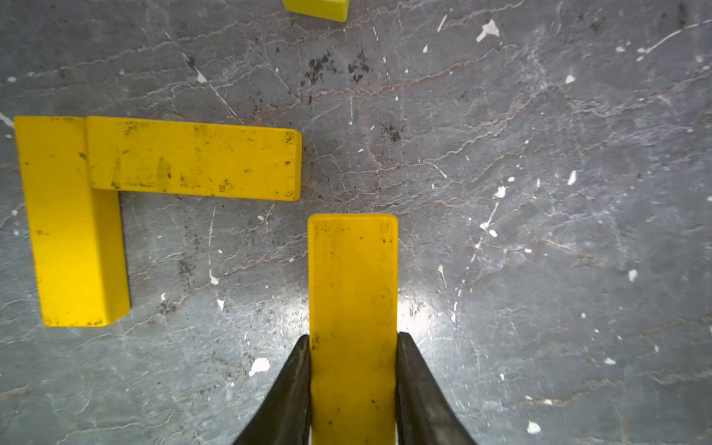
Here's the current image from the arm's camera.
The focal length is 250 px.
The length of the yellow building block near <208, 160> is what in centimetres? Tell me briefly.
9.1 cm end to end.
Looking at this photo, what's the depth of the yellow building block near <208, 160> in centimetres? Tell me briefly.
About 10.8 cm.
